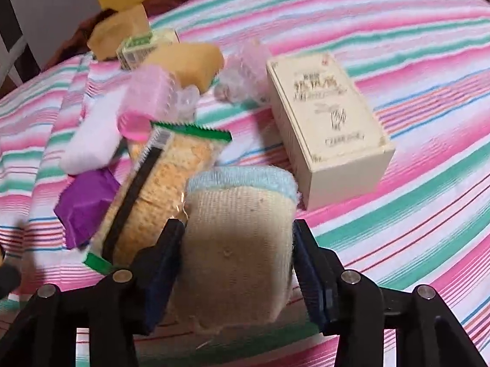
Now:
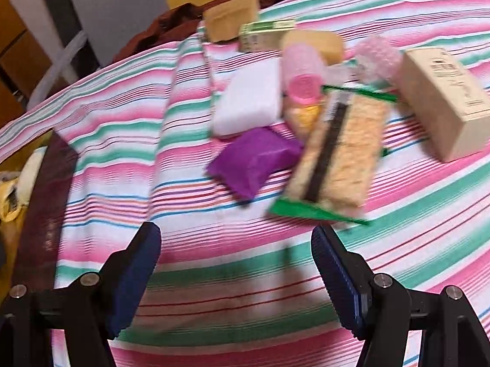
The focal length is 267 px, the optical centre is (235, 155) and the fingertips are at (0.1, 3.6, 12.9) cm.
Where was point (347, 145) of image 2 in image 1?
[146, 202]
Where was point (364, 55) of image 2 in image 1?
[234, 69]
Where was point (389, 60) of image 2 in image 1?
[259, 73]
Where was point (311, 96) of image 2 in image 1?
[139, 134]
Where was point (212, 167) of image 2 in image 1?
[58, 209]
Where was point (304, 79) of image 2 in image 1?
[126, 118]
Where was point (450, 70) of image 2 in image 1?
[326, 88]
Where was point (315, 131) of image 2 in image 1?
[126, 181]
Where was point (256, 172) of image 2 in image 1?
[76, 222]
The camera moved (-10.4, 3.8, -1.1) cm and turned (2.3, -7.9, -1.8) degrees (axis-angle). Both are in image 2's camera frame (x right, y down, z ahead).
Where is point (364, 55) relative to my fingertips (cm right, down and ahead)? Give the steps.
Same point in image 1: (234, 69)
Lens distortion: too large to triangulate
Estimated depth ~ 24.4 cm
Right of the camera ~ 13.7 cm
Down from the camera ~ -10.5 cm
From the fingertips = (right, down, depth) - fingertips = (13.7, -10.5, 24.4) - (0.1, 3.6, 12.9) = (13.6, -14.1, 11.5) cm
Between the fingers? no
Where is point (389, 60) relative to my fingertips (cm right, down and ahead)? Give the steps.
Same point in image 1: (259, 73)
Lens distortion: too large to triangulate
Estimated depth ~ 22.2 cm
Right of the camera ~ 15.4 cm
Down from the camera ~ -9.5 cm
From the fingertips = (right, down, depth) - fingertips = (15.4, -9.5, 22.2) - (0.1, 3.6, 12.9) = (15.3, -13.1, 9.3) cm
Between the fingers? no
